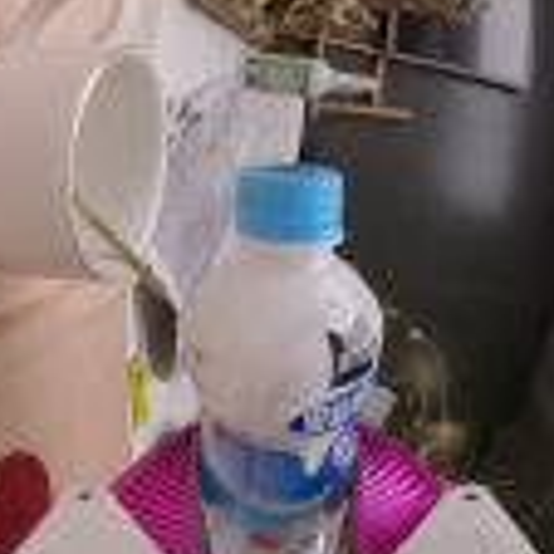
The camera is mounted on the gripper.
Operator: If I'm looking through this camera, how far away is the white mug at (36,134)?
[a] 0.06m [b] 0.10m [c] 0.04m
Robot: b
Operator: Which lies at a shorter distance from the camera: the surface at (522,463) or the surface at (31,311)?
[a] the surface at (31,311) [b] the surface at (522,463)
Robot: a
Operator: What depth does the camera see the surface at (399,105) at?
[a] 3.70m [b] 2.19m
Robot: b
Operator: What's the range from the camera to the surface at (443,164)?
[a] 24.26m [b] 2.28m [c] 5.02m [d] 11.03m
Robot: b
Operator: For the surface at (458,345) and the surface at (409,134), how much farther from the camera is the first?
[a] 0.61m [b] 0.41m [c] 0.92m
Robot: b
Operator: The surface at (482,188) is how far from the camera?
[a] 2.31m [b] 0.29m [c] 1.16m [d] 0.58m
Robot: a
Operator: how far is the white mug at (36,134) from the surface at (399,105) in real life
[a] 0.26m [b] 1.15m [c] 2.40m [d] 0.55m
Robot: c
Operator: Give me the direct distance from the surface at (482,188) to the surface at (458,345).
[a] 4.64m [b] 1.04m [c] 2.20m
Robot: b
